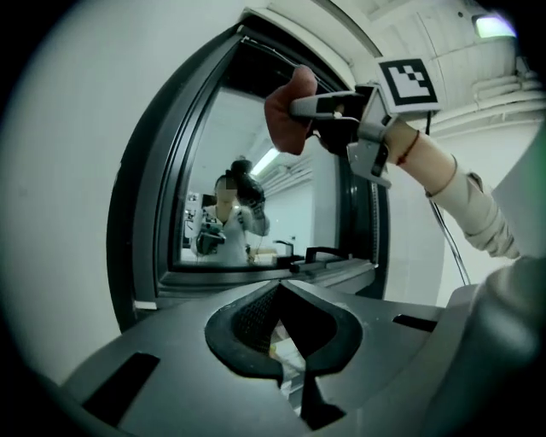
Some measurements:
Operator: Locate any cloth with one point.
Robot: (288, 111)
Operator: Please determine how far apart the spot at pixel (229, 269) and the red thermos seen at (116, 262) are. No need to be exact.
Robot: not in view
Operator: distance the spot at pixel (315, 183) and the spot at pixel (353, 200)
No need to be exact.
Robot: approximately 36 cm
